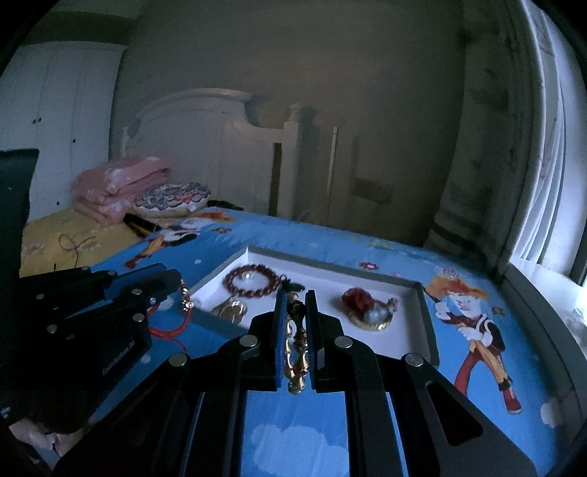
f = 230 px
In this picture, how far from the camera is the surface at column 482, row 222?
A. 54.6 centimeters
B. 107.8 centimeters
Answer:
A. 54.6 centimeters
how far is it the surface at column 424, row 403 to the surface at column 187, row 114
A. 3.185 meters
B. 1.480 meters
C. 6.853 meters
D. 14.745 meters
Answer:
B. 1.480 meters
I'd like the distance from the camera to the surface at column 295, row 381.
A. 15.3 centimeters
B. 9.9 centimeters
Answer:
B. 9.9 centimeters
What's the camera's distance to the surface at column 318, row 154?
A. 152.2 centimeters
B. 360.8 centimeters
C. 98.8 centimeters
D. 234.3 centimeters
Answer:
C. 98.8 centimeters
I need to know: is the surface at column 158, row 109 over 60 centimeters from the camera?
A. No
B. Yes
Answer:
B. Yes
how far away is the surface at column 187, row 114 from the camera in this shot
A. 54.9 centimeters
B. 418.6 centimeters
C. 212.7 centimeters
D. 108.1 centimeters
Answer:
D. 108.1 centimeters
